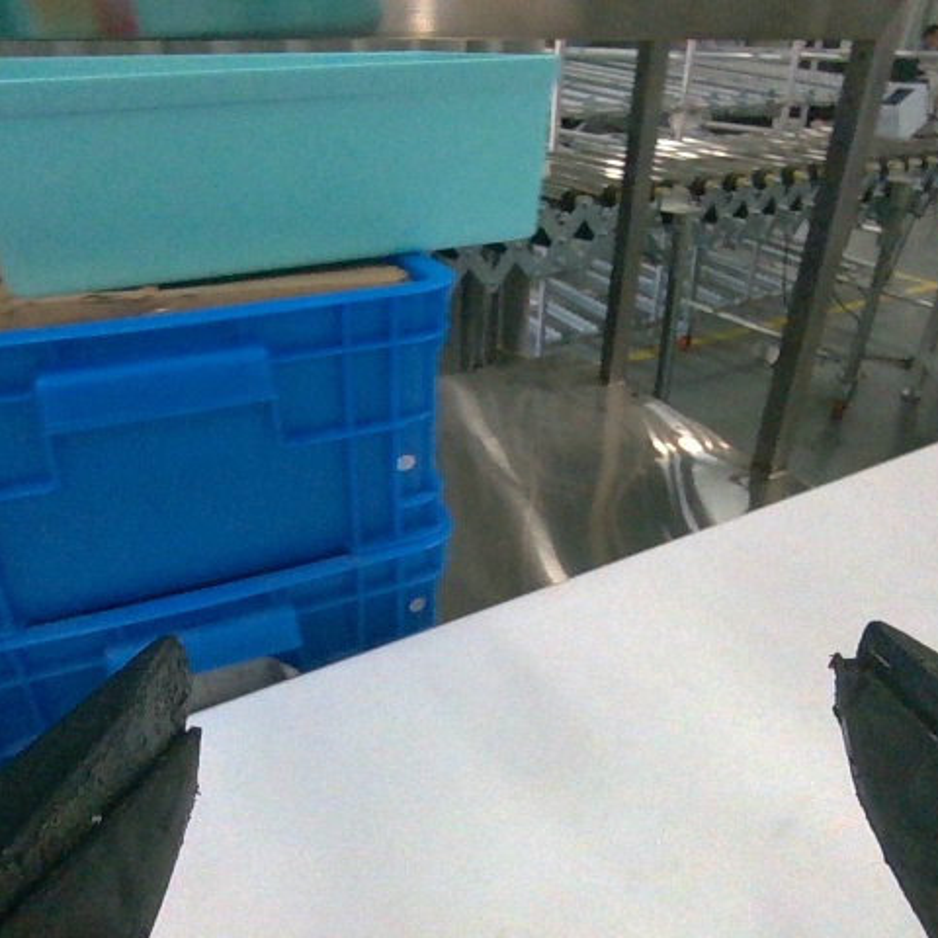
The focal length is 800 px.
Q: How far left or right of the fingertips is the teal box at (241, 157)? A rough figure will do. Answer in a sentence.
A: Laterally, the teal box at (241, 157) lies away from the gripper tips by 12 centimeters left.
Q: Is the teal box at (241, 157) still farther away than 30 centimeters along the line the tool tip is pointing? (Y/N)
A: Y
